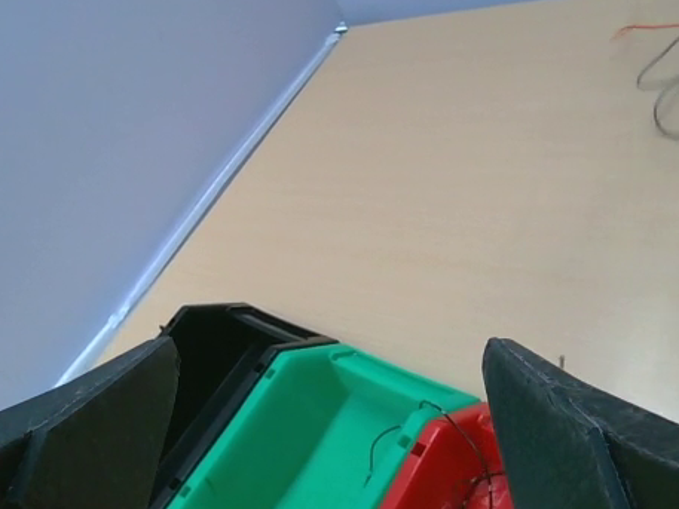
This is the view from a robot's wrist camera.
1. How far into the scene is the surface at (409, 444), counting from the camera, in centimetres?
The surface at (409, 444) sits about 30.6 cm away.
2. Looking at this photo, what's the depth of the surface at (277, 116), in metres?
That's 0.788 m.
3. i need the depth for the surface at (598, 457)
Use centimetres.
The depth is 8.1 cm.
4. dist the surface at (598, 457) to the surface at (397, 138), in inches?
About 22.6 in.
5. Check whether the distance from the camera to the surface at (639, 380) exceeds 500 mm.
No.
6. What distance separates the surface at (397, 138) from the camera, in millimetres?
It's roughly 633 mm from the lens.
